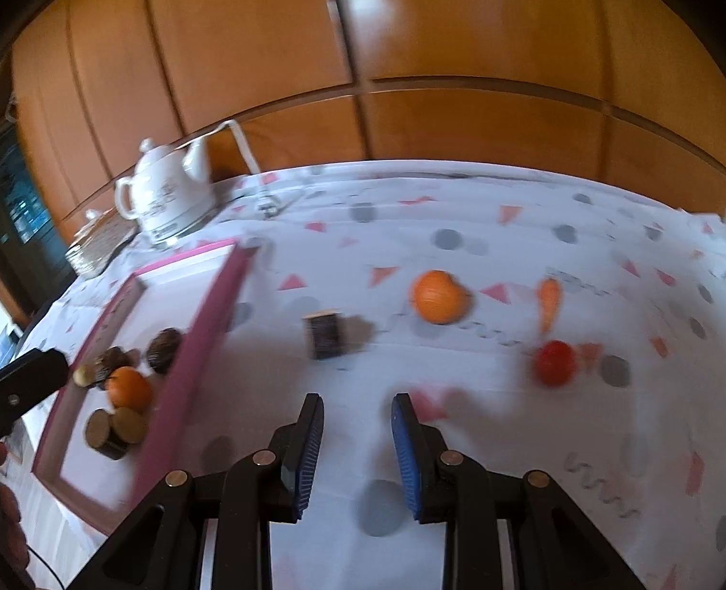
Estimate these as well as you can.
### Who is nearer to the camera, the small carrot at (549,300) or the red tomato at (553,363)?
red tomato

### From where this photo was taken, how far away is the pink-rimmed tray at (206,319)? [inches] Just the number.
8.4

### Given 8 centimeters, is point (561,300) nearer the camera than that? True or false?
false

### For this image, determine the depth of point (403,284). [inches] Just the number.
9.8

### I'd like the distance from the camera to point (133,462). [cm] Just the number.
13.9

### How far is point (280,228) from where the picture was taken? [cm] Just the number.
33.7

